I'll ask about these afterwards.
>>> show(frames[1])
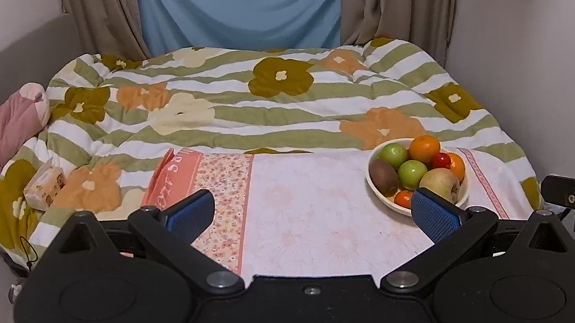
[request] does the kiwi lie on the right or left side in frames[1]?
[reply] Right.
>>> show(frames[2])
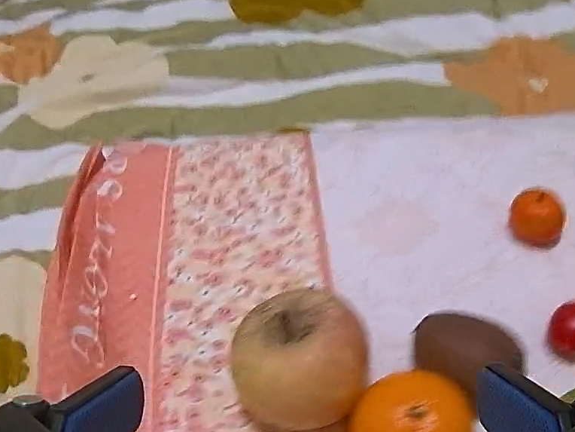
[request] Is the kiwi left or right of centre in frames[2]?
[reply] Right.
